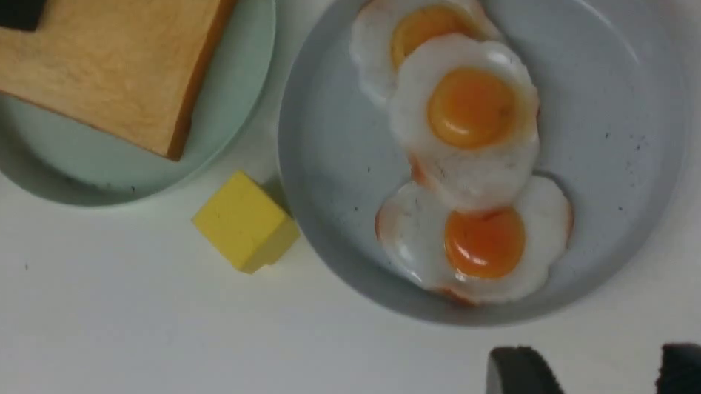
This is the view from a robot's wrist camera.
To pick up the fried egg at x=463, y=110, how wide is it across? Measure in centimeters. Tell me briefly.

Best guess: 6.9cm.

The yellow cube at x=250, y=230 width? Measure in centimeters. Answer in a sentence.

My estimate is 4.5cm.

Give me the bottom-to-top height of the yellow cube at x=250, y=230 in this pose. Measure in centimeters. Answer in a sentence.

I'd say 3.3cm.

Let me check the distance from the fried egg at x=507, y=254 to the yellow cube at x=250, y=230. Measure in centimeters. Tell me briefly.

Straight line: 12.0cm.

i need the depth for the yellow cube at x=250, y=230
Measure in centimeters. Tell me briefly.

Around 31.7cm.

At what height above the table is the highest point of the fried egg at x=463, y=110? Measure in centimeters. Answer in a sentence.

It reaches 2.3cm.

